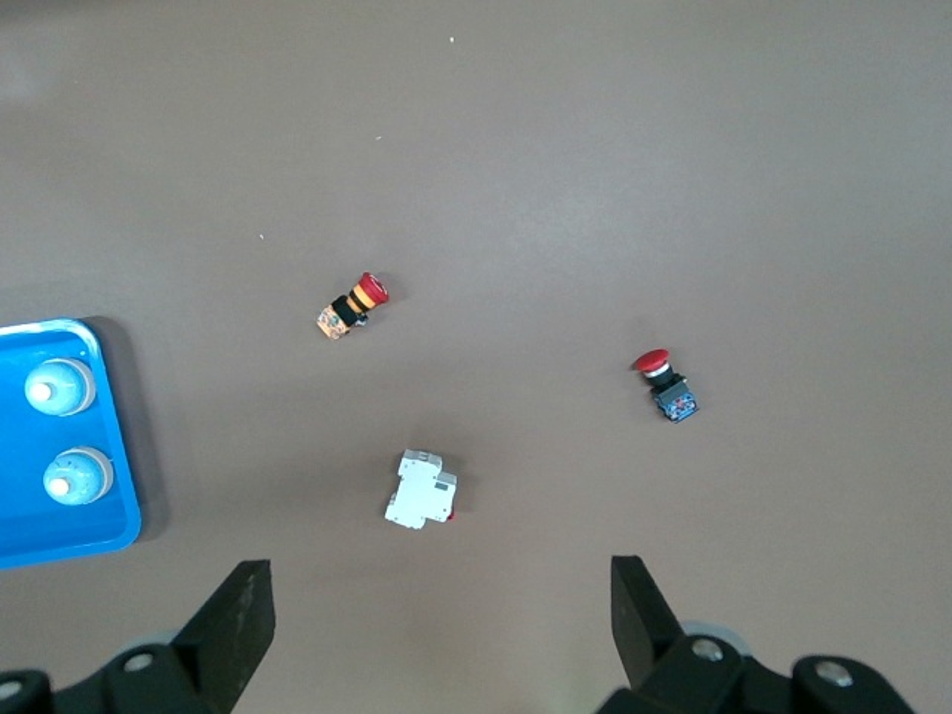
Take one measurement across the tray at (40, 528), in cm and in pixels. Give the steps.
True size ≈ 26.5 cm
Edges: (70, 320), (70, 557)
Apparent size = 557 - 320 = 237 px
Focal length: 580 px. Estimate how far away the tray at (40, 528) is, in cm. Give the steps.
Distance = focal length × true size / apparent size = 580 × 26.5 / 237 = 64.9 cm
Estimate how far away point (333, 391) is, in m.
0.653
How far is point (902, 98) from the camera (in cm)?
61.8
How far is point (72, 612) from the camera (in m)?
0.683
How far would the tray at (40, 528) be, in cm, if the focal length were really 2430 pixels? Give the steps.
Distance = focal length × true size / apparent size = 2430 × 26.5 / 237 = 271.7 cm
